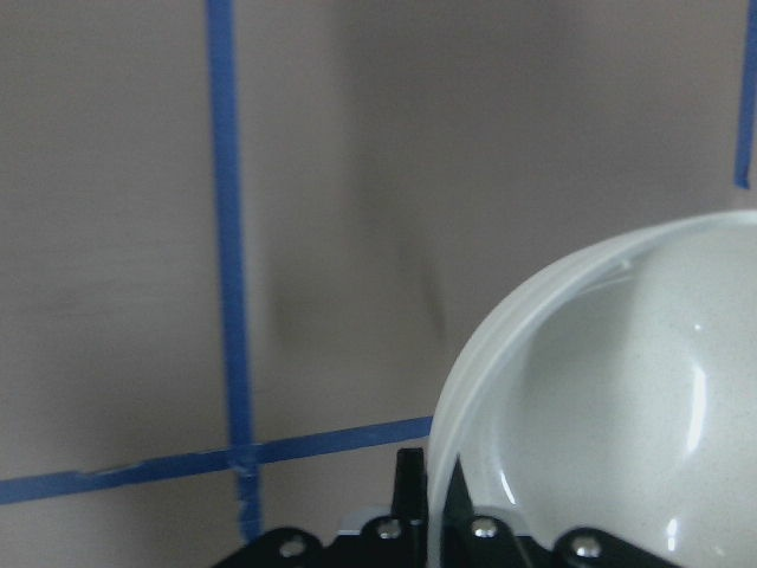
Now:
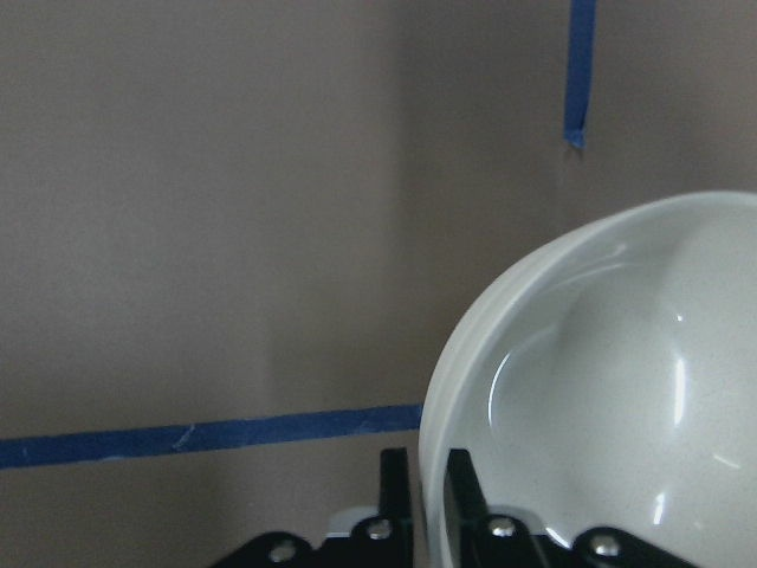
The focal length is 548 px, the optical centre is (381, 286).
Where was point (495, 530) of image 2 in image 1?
on the gripper
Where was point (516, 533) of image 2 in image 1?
on the gripper
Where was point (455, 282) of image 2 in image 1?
hidden
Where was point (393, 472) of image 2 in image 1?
on the gripper
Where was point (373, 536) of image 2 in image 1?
on the gripper
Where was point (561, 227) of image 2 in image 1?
out of view
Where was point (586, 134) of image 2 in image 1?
out of view
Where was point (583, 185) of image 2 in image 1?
out of view
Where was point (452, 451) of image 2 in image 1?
on the gripper
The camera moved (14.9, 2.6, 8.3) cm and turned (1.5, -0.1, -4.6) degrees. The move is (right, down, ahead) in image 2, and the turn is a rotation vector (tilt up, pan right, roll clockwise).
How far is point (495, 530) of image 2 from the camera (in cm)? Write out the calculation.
Same point in image 1: it moves with the camera, so can't triangulate
Estimated depth: about 11.1 cm
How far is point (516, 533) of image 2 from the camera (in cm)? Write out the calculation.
Same point in image 1: it moves with the camera, so can't triangulate
Estimated depth: about 11.2 cm
